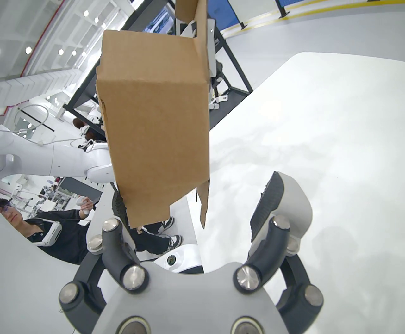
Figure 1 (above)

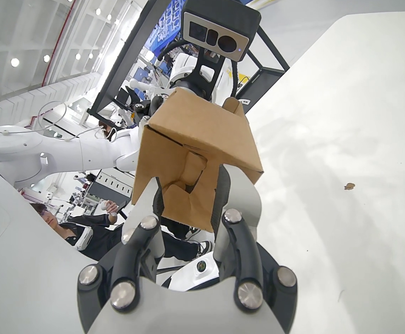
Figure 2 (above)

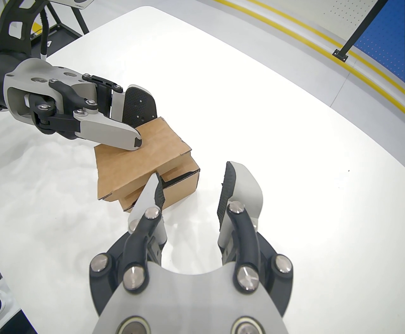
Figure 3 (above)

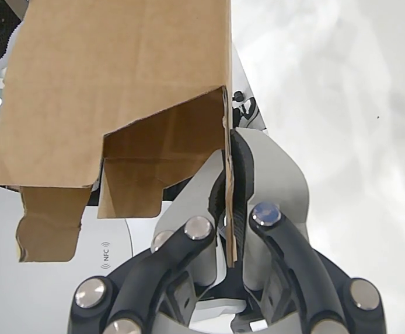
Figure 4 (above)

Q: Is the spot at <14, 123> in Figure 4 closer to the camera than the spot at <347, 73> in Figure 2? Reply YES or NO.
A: YES
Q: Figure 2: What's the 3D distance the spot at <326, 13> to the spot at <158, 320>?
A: 254.2 centimeters
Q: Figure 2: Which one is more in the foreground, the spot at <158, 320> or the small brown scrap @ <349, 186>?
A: the spot at <158, 320>
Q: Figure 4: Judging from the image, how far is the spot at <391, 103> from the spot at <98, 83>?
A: 22.4 centimeters
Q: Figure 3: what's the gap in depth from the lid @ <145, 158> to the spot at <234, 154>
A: 10.3 centimeters
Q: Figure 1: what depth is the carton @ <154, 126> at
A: 10.8 centimeters
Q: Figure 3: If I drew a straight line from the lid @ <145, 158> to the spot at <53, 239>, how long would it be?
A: 18.6 centimeters
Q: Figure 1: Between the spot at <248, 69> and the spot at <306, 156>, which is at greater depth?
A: the spot at <248, 69>
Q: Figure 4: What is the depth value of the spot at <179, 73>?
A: 9.8 centimeters
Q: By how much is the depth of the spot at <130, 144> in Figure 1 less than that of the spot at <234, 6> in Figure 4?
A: 34.8 centimeters
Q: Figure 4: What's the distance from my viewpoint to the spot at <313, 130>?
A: 30.0 centimeters
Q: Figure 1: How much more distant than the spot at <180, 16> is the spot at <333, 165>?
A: 11.1 centimeters
